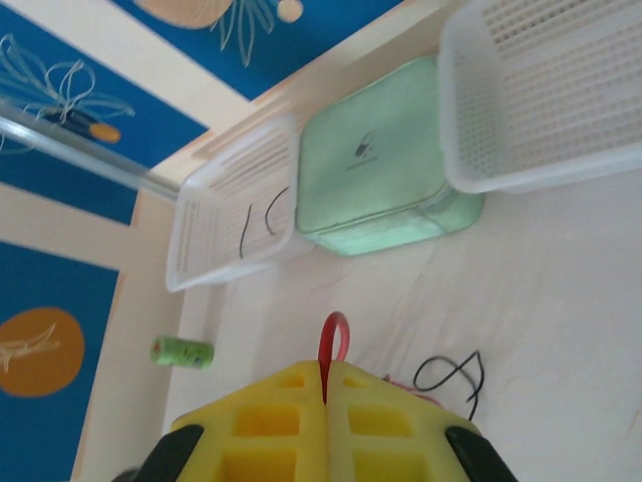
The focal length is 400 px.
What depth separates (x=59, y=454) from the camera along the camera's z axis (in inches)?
28.39

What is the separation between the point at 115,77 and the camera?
683 millimetres

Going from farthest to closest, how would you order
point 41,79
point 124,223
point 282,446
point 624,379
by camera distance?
point 124,223
point 41,79
point 624,379
point 282,446

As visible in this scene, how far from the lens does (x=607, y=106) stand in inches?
17.09

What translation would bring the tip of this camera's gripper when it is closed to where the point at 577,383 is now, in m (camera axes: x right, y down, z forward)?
(0.251, 0.105, 0.287)

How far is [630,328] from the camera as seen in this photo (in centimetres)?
36.8

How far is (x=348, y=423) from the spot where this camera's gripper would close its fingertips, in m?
0.03

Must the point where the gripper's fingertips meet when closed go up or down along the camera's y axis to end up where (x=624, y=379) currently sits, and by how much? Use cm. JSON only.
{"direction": "down", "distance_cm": 9.3}

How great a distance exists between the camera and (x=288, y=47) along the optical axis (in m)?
0.61

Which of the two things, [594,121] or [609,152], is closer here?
[609,152]

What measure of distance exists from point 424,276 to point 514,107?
0.811ft

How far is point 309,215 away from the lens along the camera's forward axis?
1.888ft

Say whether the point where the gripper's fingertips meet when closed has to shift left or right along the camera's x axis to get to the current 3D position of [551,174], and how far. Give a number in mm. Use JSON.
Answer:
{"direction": "right", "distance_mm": 212}

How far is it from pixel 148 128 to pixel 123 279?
34.2 centimetres

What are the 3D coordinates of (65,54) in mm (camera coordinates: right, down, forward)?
(-416, -306, 640)

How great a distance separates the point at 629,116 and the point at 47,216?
96.7cm

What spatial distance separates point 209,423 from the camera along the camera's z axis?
0.07 meters

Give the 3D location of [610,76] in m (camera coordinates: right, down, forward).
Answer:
(0.330, -0.186, 0.442)

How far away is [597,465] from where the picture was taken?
1.159 feet

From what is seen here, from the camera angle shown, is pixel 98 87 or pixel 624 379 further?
pixel 98 87

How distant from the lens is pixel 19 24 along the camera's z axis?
591 mm

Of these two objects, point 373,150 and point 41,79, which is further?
point 41,79

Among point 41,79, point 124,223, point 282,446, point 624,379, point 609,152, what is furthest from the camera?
point 124,223

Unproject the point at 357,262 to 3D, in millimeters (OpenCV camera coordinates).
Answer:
(59, 33, 607)

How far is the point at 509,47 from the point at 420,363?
1.392 feet

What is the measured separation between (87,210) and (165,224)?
0.18m

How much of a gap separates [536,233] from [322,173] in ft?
0.97
